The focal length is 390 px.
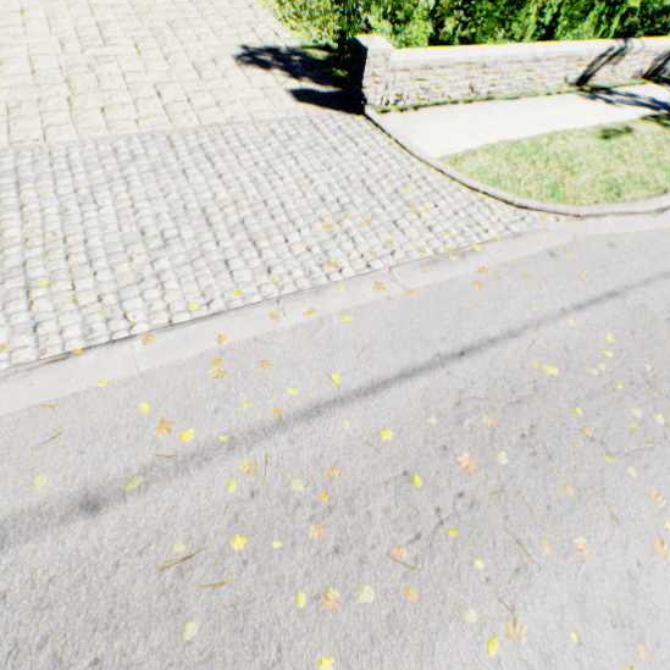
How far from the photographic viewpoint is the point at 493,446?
3361mm

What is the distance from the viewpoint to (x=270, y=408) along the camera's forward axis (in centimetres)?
326

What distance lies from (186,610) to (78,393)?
179 centimetres

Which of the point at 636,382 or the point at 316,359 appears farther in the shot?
the point at 636,382

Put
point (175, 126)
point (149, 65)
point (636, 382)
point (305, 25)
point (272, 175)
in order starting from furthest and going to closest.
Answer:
point (305, 25) → point (149, 65) → point (175, 126) → point (272, 175) → point (636, 382)

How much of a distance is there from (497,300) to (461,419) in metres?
1.59

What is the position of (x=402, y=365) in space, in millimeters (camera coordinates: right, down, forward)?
(630, 285, 3678)

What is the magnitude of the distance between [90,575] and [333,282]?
307 cm

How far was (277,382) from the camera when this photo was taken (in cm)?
340

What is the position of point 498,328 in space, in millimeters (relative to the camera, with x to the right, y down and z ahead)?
(1719, -66, 4119)

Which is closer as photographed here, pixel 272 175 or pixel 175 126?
pixel 272 175

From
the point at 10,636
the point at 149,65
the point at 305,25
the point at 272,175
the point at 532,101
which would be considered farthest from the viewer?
the point at 305,25

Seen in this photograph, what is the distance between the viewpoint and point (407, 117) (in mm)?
6342

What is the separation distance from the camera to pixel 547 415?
142 inches

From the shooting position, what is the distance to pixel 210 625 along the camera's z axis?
2420 mm

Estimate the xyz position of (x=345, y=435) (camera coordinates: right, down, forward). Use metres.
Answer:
(0.09, 0.82, 3.22)

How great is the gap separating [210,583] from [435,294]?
10.7 ft

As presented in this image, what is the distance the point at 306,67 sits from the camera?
23.2ft

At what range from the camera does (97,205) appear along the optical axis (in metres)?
4.25

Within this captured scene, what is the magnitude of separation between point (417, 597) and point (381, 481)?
768 mm

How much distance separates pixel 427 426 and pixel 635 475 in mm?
1840

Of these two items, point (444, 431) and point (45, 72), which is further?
point (45, 72)

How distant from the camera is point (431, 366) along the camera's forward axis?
372 centimetres
